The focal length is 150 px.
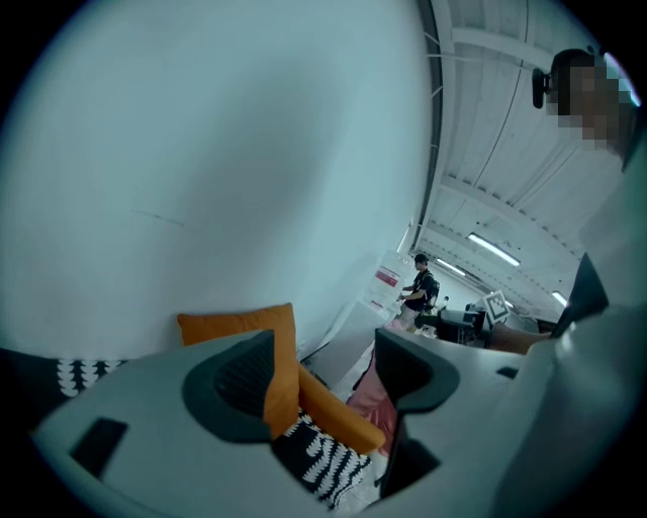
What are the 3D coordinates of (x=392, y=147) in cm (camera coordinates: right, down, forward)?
(35.8, -58.1, 65.4)

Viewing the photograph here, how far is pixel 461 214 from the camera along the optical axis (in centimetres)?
225.9

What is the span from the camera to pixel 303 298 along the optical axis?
679 mm

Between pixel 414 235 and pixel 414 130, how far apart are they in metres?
4.051

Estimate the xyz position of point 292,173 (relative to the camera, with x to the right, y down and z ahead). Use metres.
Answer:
(-0.076, -0.206, 0.338)

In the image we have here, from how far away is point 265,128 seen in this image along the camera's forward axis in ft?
0.772

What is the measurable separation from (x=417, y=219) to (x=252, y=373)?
3803 mm

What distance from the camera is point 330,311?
3.487 ft

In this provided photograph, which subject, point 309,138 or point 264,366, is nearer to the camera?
point 264,366

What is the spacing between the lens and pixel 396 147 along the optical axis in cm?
68.9

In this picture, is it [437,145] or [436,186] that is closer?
[437,145]

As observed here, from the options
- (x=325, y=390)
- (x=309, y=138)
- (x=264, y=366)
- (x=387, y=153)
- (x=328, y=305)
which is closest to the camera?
(x=264, y=366)

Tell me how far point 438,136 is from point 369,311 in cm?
192.4

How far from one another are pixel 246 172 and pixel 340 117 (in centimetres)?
31.8

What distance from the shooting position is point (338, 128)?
0.361 meters

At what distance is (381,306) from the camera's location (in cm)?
110.0

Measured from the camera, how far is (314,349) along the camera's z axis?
1324 millimetres

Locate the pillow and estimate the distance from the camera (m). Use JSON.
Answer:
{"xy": [249, 327], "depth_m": 0.370}
